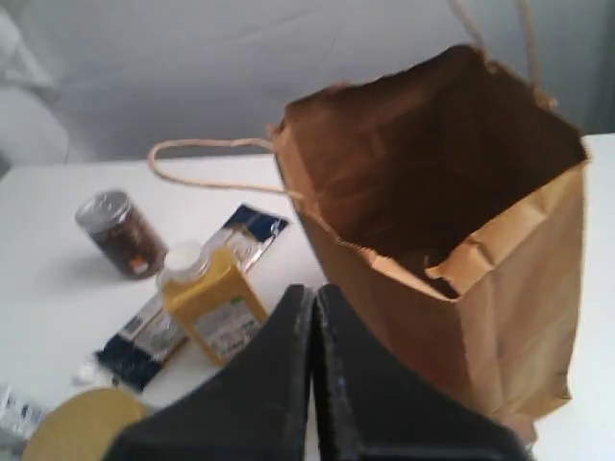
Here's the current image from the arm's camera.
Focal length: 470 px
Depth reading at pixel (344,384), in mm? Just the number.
71
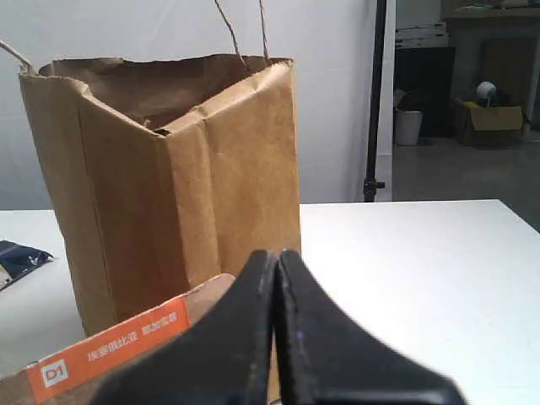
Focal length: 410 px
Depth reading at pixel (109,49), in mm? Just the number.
903
